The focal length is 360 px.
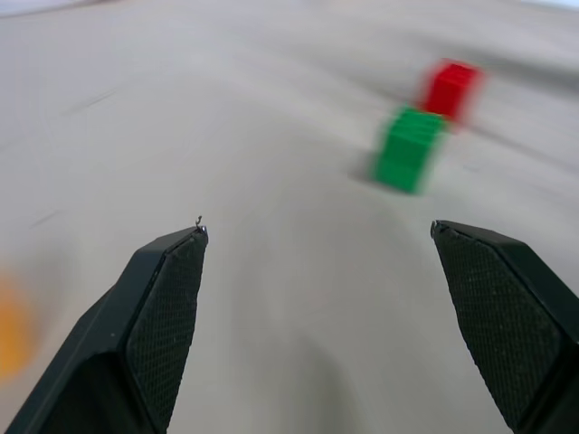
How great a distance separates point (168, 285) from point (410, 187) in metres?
0.185

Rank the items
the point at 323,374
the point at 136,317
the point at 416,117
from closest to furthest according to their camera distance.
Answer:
1. the point at 136,317
2. the point at 323,374
3. the point at 416,117

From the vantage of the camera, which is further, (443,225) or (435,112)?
(435,112)

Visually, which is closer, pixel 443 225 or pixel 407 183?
pixel 443 225

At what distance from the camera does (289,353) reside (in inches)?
5.51

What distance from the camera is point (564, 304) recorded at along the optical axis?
61 millimetres

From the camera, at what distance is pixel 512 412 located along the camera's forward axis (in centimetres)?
6.7

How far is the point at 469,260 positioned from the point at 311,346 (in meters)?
0.080

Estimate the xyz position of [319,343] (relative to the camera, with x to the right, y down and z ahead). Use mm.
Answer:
(12, 50, 143)

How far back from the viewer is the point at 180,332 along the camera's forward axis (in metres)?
0.076

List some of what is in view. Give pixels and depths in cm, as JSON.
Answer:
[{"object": "green cube", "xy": [409, 149], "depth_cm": 21.0}]

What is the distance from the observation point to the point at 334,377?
0.432ft

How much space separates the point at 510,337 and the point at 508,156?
0.233 meters

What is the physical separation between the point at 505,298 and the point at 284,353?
9.1cm

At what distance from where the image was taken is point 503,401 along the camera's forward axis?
0.069 meters

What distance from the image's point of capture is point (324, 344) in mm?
143

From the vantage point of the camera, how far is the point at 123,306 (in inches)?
2.43

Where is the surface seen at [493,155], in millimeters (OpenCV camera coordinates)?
(150, -47, 259)
